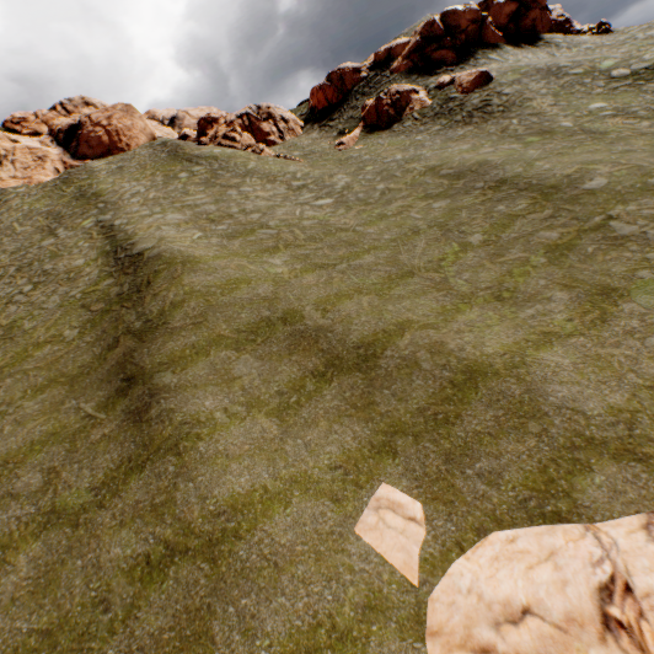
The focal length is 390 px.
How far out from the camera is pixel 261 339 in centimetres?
1458

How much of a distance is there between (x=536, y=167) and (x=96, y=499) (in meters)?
25.3

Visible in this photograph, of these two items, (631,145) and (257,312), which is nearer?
(257,312)

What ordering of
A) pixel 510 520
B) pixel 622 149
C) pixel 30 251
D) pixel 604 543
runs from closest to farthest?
pixel 604 543, pixel 510 520, pixel 622 149, pixel 30 251

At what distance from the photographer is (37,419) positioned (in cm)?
1351

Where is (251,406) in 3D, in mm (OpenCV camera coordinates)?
(-2412, 2501, 12332)

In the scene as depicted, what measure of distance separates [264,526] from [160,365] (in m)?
7.36

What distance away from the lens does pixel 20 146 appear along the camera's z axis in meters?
40.0

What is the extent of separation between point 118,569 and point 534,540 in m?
9.08

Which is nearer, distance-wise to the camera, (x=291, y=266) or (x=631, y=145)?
(x=291, y=266)

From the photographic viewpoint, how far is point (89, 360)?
15625mm

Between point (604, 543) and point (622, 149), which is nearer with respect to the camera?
point (604, 543)

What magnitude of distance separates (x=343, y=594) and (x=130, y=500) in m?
6.00

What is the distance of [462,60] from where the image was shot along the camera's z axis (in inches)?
1603

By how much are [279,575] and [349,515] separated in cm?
202

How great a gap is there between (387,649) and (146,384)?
33.3 feet

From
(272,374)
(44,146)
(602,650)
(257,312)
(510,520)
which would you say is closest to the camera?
(602,650)

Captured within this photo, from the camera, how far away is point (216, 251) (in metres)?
20.4

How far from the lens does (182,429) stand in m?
11.3

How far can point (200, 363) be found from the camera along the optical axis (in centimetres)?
1372

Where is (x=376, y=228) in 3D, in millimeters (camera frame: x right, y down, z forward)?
(2724, -5521, 22051)

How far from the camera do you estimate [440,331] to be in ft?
44.3

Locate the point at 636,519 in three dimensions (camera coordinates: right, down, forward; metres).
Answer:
(6.07, 3.79, 8.06)
